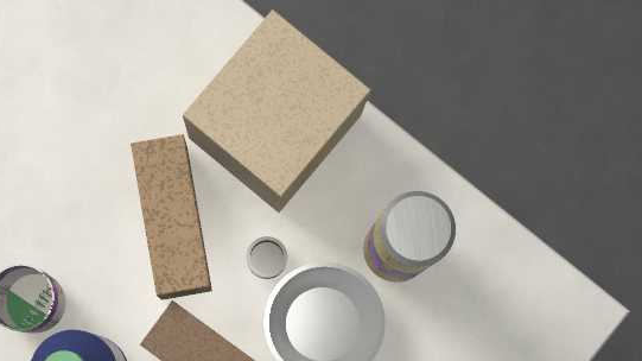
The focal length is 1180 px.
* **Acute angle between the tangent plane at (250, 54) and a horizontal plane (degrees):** 0
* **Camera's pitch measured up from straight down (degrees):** 10
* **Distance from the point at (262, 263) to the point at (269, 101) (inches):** 5.5
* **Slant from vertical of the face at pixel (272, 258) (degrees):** 90
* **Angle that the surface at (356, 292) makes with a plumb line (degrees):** 32
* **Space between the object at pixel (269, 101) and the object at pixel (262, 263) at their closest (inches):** 0.9
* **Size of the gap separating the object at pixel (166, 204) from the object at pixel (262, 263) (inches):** 1.2
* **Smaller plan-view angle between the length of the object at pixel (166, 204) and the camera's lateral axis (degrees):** 80
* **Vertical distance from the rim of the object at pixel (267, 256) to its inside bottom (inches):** 0.5
